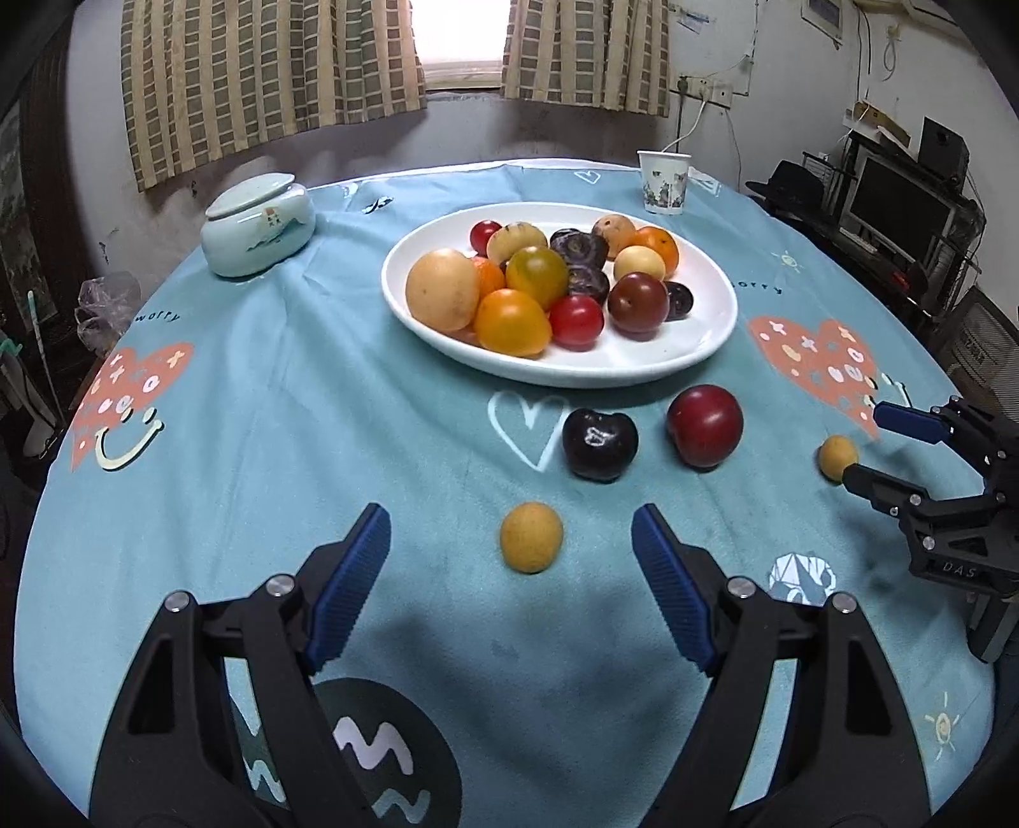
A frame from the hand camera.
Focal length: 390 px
<question>What's the range from the camera to the pale yellow fruit at (440, 292)? Report lengths in cm.</question>
<answer>19.5 centimetres</answer>
<question>How wide is the small yellow fruit at (532, 530), for grasping purposes? Report lengths in cm.</question>
<answer>2.4 centimetres</answer>
<question>As seen in the photo, which lies farther from the camera: the white plate or the paper cup?</question>
<answer>the paper cup</answer>
